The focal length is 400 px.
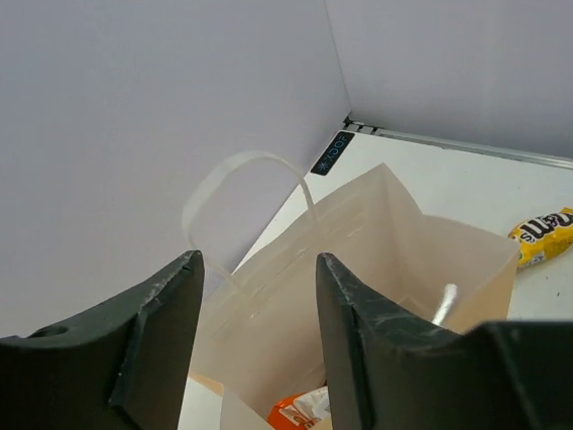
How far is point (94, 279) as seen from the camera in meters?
0.444

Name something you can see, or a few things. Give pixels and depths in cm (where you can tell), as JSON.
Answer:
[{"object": "white loop handle", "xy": [250, 173], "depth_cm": 60.0}, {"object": "paper bag", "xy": [431, 263]}]

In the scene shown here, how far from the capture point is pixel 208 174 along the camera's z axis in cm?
53.4

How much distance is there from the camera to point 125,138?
1.399 feet

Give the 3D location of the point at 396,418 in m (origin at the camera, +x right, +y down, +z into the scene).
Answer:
(0.016, 0.030, 0.059)

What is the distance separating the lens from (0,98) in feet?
1.072

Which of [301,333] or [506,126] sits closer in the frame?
[301,333]

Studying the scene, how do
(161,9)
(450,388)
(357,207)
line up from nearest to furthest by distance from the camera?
(450,388) < (357,207) < (161,9)

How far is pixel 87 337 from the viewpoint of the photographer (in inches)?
2.68

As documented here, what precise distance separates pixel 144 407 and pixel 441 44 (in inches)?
24.41

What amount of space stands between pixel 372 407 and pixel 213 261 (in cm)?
53.8

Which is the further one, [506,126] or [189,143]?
[506,126]

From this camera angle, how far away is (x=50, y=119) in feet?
1.190

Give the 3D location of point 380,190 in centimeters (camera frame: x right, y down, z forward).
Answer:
(7.2, -1.9, 30.6)

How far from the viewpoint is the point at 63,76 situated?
0.360 meters

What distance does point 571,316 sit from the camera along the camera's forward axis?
43.6 centimetres

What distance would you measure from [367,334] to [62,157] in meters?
0.394

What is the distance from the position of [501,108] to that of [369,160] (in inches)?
8.15
